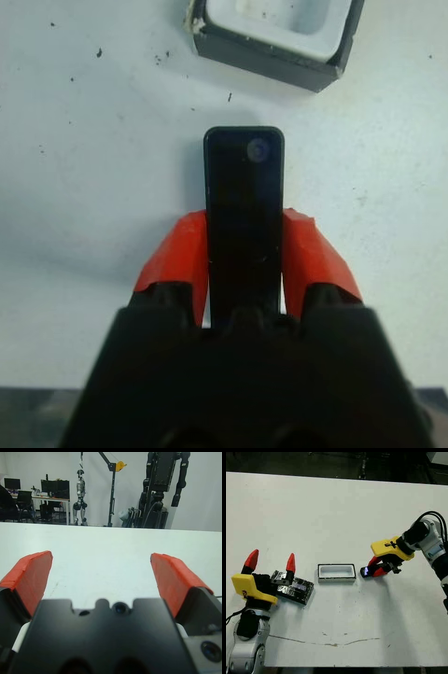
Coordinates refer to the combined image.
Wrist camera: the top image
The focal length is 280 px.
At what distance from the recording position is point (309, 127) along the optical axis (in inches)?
4.50

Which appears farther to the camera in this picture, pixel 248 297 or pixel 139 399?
pixel 248 297

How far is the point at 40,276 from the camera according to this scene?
0.120 meters

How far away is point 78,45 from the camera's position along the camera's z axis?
4.11 inches

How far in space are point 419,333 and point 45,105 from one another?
0.199 meters

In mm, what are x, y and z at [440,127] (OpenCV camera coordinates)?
(94, -42, 117)

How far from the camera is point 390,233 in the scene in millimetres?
126

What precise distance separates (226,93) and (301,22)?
37 mm

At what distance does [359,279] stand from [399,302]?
0.027 m

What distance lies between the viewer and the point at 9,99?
106 millimetres

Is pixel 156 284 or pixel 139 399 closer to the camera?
pixel 139 399

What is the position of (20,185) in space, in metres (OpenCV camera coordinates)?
(-0.078, -0.015, 0.112)

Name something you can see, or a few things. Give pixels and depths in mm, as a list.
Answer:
- box (272, 38): 88 mm

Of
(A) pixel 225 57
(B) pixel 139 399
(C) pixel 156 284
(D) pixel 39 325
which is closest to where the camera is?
(B) pixel 139 399

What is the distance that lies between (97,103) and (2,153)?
0.040 meters

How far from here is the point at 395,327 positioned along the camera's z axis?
137mm

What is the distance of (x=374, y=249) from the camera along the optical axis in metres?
0.127

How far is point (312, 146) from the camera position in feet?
0.380
